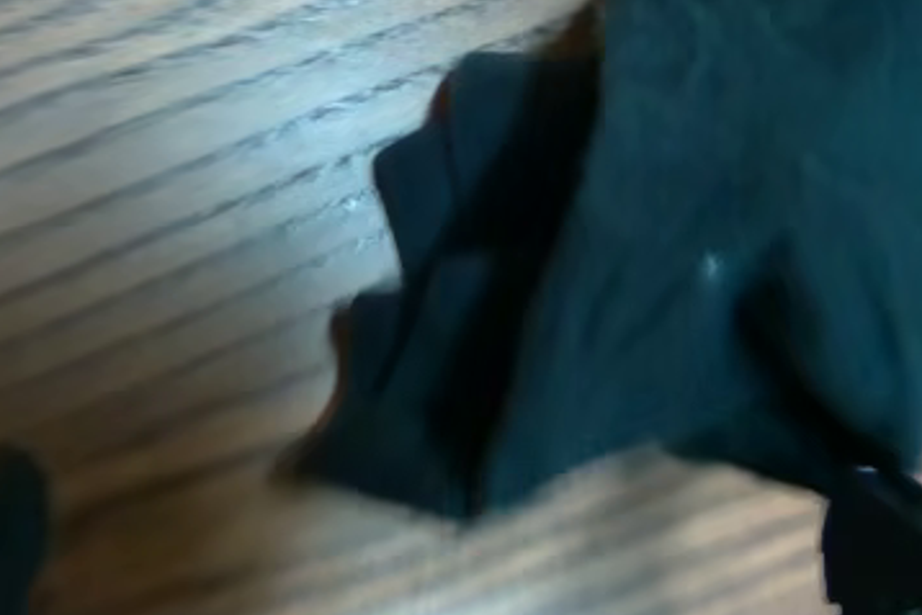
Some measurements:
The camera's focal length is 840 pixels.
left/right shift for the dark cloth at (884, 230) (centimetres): right: 7.6
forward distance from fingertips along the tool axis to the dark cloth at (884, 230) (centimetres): 5.5
